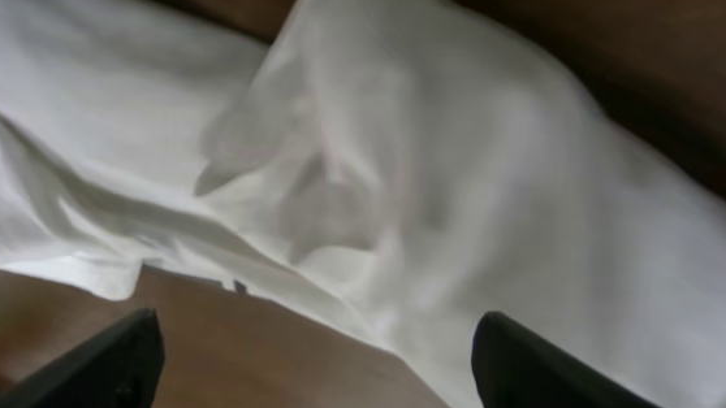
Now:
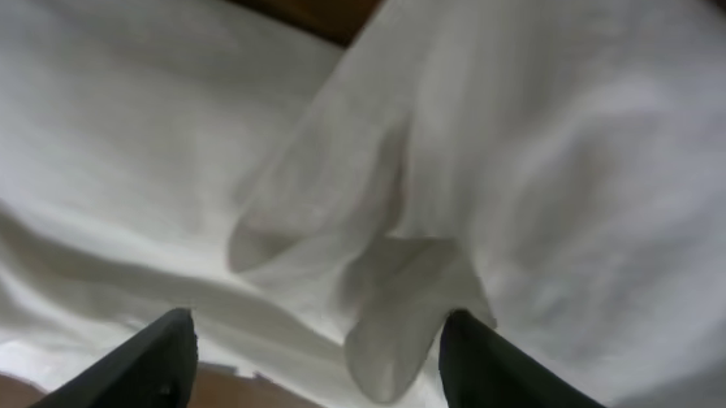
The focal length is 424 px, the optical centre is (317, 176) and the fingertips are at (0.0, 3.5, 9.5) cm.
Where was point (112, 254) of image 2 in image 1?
[131, 194]
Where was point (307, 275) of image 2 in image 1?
[244, 203]
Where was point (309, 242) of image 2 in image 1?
[245, 177]
